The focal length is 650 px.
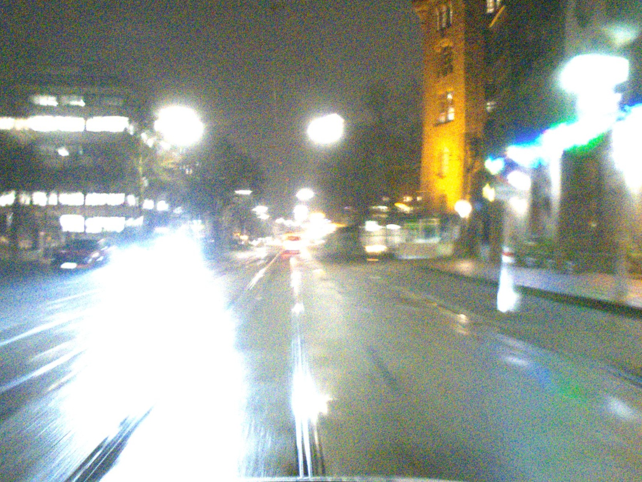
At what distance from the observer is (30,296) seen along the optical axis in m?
18.5

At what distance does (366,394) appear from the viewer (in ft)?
21.6

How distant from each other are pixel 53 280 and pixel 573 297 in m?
17.2

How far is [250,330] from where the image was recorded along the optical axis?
10811 millimetres

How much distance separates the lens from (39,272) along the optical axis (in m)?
21.8

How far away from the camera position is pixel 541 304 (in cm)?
1518

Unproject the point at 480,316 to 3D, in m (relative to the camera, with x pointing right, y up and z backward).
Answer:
(3.40, -1.54, -13.88)

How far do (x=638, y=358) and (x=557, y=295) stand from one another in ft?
26.9

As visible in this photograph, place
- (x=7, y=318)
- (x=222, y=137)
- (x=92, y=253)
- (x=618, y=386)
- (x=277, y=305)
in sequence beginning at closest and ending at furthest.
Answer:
(x=618, y=386) → (x=7, y=318) → (x=277, y=305) → (x=92, y=253) → (x=222, y=137)

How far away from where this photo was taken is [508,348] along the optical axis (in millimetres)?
9787

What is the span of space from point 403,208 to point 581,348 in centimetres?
3761

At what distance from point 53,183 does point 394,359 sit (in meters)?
39.1

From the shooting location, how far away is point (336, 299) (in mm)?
16425

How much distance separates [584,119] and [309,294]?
27.3 ft

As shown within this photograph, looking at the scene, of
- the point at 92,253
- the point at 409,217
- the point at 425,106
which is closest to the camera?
the point at 92,253

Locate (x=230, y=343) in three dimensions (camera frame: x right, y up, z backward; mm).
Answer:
(-1364, -1459, -9704)

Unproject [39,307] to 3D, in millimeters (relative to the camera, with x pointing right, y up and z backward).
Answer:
(-6533, -1478, -14937)

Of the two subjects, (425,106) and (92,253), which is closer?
(92,253)

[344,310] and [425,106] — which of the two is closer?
[344,310]

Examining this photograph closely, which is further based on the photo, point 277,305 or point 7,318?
point 277,305

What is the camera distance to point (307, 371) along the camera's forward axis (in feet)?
24.9

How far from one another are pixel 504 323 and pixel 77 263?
767 inches

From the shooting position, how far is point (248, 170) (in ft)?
236
